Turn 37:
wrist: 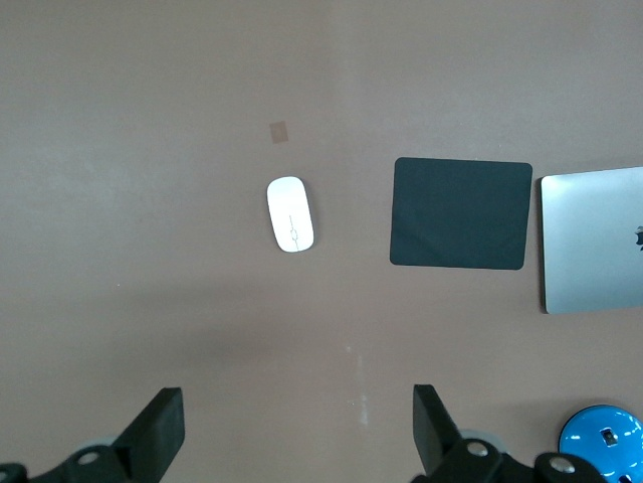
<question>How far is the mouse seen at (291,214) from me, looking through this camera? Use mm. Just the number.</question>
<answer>580</answer>
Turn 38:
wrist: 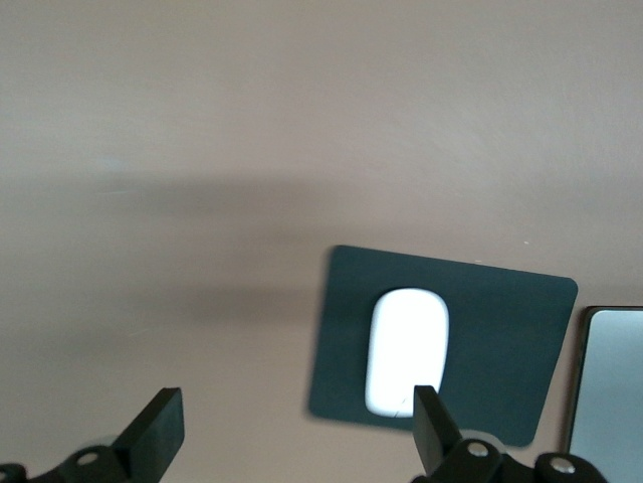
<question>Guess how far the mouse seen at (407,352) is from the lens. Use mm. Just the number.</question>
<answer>310</answer>
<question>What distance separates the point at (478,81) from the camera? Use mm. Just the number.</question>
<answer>285</answer>
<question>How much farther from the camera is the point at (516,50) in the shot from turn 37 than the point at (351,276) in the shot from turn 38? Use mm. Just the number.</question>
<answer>248</answer>
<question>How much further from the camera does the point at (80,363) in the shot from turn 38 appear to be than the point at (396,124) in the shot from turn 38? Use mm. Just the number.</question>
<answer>48</answer>
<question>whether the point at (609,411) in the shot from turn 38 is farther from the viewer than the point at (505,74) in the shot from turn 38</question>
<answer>yes</answer>
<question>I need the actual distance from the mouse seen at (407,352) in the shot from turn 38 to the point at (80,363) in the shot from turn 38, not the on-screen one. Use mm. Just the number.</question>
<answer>283</answer>
